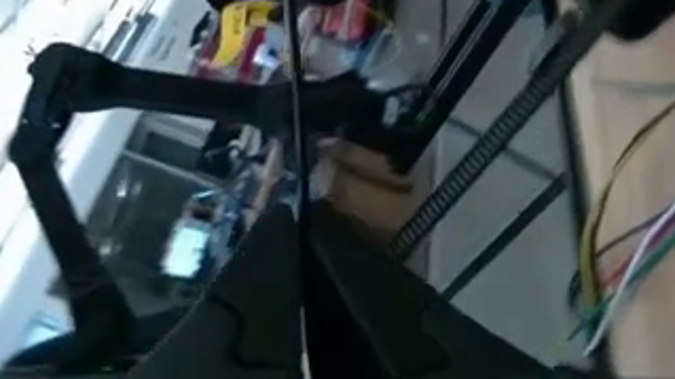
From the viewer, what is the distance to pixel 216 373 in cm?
5.9

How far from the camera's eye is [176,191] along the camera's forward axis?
364.3cm

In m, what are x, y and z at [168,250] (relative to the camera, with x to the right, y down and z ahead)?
(-0.885, 0.316, 3.527)

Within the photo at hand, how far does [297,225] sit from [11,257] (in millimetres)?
4174

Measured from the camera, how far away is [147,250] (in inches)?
138.59

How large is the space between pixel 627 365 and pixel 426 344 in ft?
0.956

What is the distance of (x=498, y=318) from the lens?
6.690ft

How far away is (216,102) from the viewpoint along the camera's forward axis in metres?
0.686

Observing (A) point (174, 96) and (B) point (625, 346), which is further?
(A) point (174, 96)

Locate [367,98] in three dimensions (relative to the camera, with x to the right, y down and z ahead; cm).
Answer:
(2.8, -9.4, 70.7)

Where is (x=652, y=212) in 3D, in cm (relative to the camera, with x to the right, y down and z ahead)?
(14.6, 0.9, 34.6)

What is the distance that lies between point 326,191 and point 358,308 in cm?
298.8

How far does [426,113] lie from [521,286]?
1355 mm

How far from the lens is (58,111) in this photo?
0.599 meters

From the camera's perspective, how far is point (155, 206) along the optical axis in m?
3.608

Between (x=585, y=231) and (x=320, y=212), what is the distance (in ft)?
0.982

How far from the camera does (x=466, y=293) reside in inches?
90.97

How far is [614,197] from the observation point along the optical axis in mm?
380

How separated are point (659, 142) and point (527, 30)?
11.02 inches
